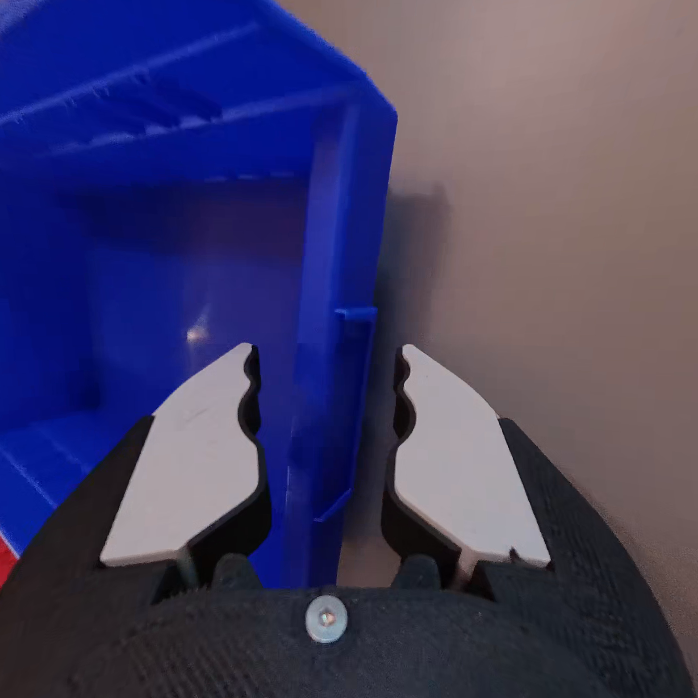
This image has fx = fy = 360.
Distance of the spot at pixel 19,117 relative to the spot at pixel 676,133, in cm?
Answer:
24.5 cm
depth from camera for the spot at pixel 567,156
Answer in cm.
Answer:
12.2 cm
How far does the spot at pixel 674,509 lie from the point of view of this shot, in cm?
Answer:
11.6 cm
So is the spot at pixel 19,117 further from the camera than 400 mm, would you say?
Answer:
no
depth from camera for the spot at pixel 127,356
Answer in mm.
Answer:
272 mm
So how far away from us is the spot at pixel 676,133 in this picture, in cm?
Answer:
10.8 cm
